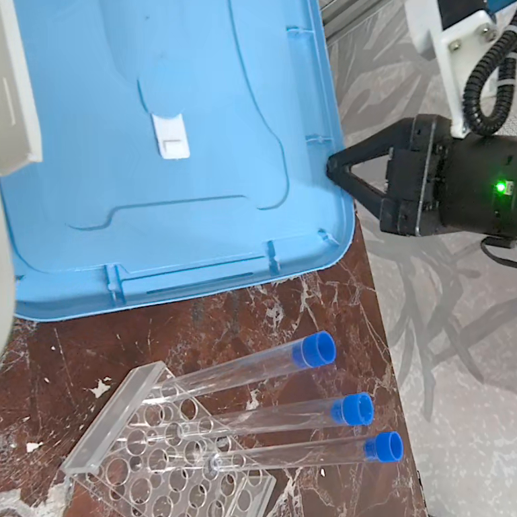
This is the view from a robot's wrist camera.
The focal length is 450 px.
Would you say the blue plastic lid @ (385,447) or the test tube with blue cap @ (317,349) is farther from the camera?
the blue plastic lid

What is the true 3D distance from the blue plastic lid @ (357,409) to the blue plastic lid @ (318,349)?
40 millimetres

